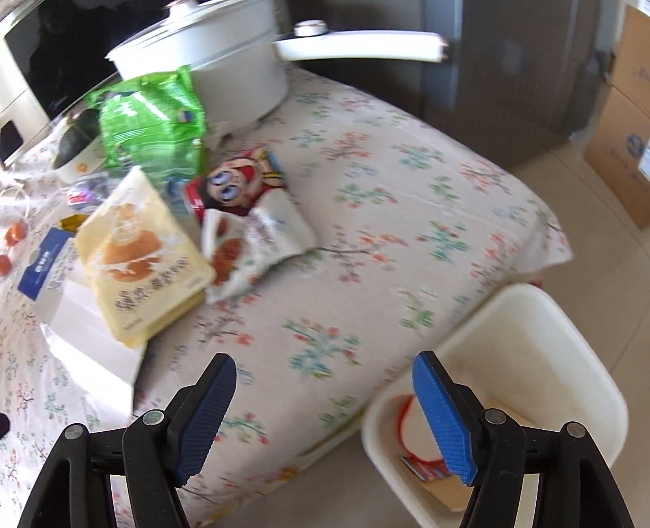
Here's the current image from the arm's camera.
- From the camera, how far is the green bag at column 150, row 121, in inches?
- 9.7 in from the camera.
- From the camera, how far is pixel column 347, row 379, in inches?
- 7.0 in from the camera.
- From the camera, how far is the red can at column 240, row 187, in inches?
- 9.1 in from the camera.
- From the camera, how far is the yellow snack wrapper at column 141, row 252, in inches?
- 7.7 in from the camera.
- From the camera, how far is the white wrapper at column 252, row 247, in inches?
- 8.8 in from the camera.
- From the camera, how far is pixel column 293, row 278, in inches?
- 8.8 in from the camera.
